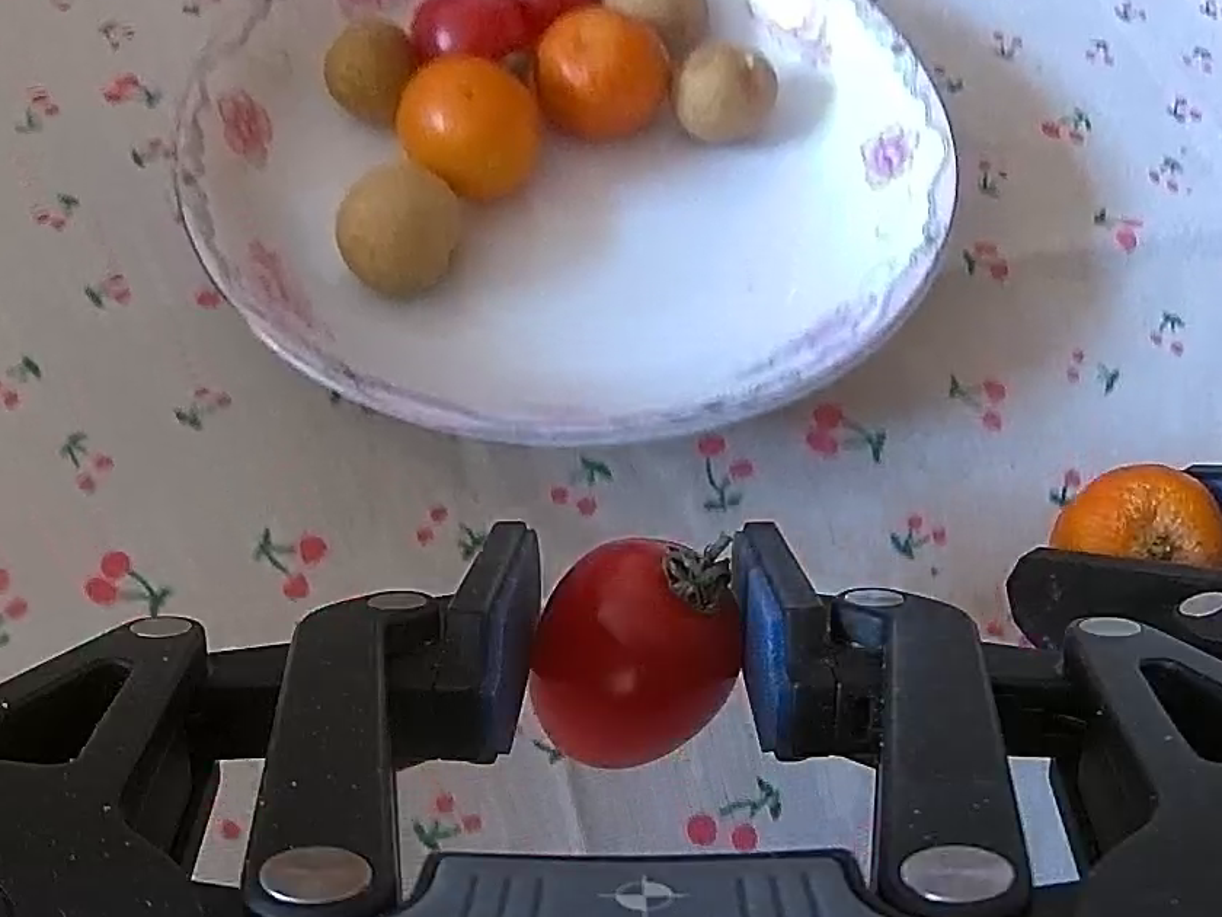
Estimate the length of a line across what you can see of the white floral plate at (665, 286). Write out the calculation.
True span ≈ 18.2 cm
Edges: (178, 171), (955, 171)
Span in the image = 955 − 178 = 777 px
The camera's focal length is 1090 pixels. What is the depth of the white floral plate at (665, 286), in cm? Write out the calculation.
Distance from the camera = focal length × true span / span in the image = 1090 × 18.2 / 777 = 25.5 cm
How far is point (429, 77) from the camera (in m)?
0.253
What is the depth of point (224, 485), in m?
0.222
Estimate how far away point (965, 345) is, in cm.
26.3
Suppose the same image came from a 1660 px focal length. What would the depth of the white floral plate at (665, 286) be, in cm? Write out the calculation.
Distance from the camera = focal length × true span / span in the image = 1660 × 18.2 / 777 = 38.9 cm
